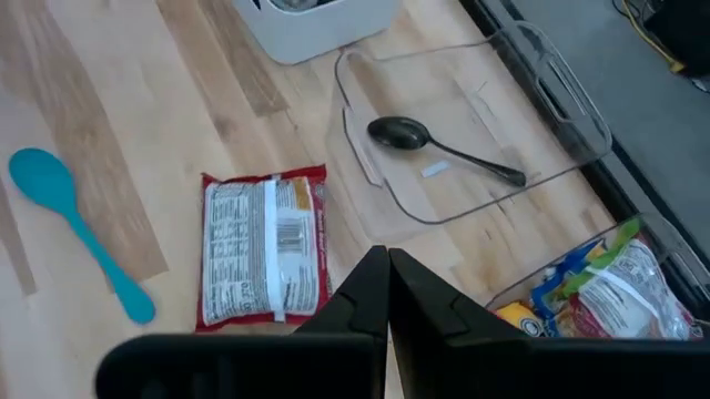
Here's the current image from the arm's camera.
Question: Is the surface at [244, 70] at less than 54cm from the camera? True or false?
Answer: True

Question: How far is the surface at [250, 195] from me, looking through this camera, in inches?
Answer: About 12.5in

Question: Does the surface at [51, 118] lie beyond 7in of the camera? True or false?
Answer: True

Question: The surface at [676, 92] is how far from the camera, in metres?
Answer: About 2.121m

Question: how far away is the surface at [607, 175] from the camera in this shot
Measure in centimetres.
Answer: About 45.9cm

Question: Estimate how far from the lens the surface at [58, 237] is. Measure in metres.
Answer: About 0.300m

